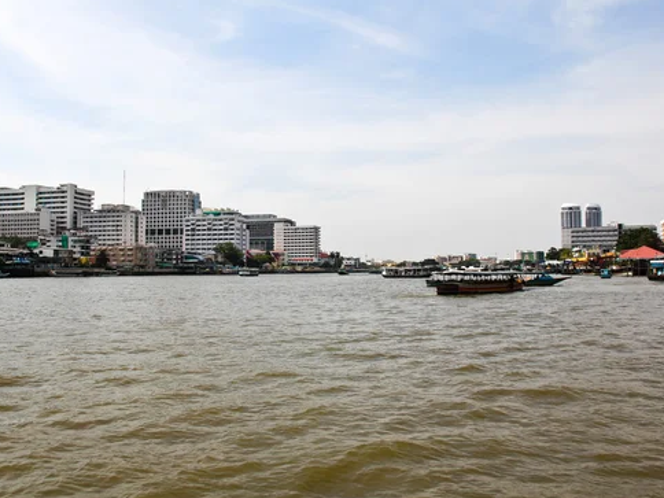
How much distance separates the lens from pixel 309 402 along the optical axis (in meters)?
10.1

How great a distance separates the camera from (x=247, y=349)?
1682 cm

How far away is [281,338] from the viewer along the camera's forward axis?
774 inches

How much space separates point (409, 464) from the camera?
278 inches

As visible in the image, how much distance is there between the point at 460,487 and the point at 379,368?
289 inches

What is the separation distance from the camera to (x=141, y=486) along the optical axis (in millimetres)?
6155

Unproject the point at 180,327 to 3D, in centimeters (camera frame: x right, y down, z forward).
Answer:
(-654, 338, 2315)

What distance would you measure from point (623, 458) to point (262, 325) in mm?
17923

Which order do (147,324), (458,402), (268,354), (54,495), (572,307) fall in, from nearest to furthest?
(54,495) → (458,402) → (268,354) → (147,324) → (572,307)

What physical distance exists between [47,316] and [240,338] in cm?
1459

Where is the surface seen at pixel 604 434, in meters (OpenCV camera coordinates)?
(4.09, 2.79, 8.46)

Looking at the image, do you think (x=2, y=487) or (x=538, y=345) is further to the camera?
(x=538, y=345)

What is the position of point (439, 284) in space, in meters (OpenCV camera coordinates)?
(9.08, 3.04, 46.69)

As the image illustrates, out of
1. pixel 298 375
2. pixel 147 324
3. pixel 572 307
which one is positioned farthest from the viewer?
pixel 572 307

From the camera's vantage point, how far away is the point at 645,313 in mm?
29407

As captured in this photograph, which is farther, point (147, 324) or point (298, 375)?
point (147, 324)

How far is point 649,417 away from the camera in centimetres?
942

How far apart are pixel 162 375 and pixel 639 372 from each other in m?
11.2

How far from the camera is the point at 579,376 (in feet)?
41.8

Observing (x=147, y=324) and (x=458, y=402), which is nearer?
(x=458, y=402)

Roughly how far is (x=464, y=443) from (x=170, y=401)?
17.7 feet

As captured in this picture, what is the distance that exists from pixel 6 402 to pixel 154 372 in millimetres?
3494

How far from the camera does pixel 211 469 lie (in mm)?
6693
